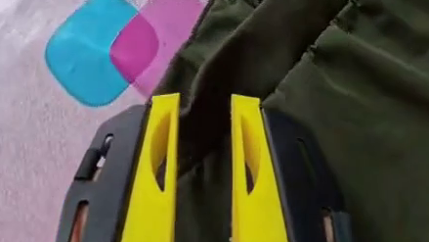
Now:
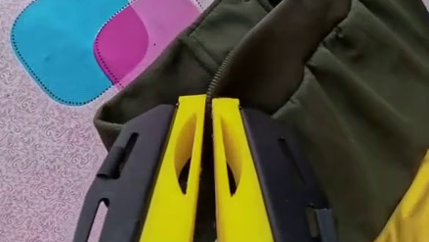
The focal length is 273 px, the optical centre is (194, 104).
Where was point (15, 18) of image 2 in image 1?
[47, 41]
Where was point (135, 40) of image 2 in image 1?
[145, 43]
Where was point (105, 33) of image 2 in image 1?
[119, 41]
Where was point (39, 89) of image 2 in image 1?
[70, 96]
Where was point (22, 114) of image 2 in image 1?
[58, 118]
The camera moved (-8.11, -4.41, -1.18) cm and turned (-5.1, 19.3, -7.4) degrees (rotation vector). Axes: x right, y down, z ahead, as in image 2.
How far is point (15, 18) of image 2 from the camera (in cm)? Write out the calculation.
Same point in image 1: (47, 41)
Lens distortion: too large to triangulate
Depth by eye ≈ 24.0 cm
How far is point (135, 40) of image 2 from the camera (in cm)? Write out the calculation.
Same point in image 1: (145, 43)
Lens distortion: small
Without the rotation = (145, 43) rotated by (5.1, -19.3, 7.4) degrees = (49, -6)
Disparity in x = 49 - 135 = -86 px
Pixels from centre = 49 - 194 = -145 px
Depth = (focal length · move right - pixels from centre · move ahead) / disparity = (273 · (-8.11) - (-145) · (-1.18)) / (-86) = (-2214.03 - 171.1) / (-86) = -2385.13 / (-86) = 27.7 cm
